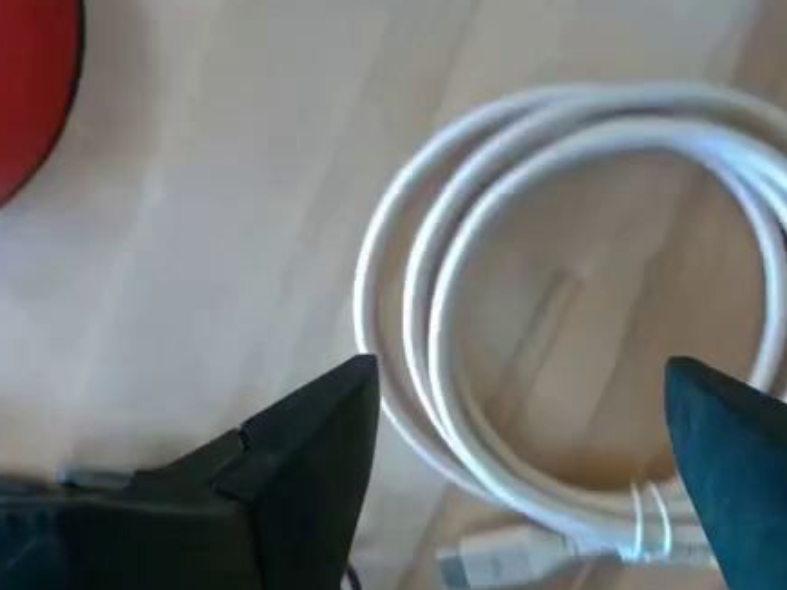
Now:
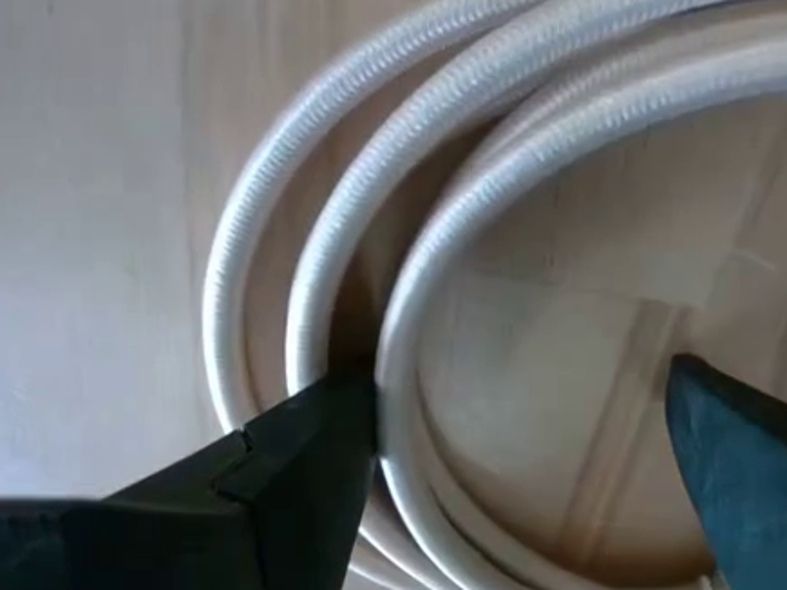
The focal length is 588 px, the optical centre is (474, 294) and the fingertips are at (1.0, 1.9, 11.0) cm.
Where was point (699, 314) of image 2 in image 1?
[585, 283]
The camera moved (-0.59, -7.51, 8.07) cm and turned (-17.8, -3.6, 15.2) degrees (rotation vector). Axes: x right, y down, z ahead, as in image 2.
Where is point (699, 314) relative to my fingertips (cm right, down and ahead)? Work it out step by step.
In image 1: (585, 283)
Lens distortion: small
With the camera's turn undone = (585, 283) rotated by (17.8, 3.6, -15.2) degrees = (599, 56)
Disparity in y = 56 - 314 = -258 px
Pixels from centre = 56 - 294 = -238 px
Depth = (focal length * move down - pixels from centre * move ahead) / disparity = (588 * (-7.51) - (-238) * 8.07) / (-258) = (-4415.88 - (-1920.66)) / (-258) = -2495.22 / (-258) = 9.7 cm
Right of the camera = (x - centre x) * depth / focal length = (699 - 474) * 9.7 / 588 = 3.7 cm
Down from the camera = (y - centre y) * depth / focal length = (314 - 294) * 9.7 / 588 = 0.3 cm
From the fingertips = (right, down, depth) - fingertips = (3.7, 0.3, 9.7) - (1.0, 1.9, 11.0) = (2.7, -1.6, -1.3) cm
Between the fingers? no
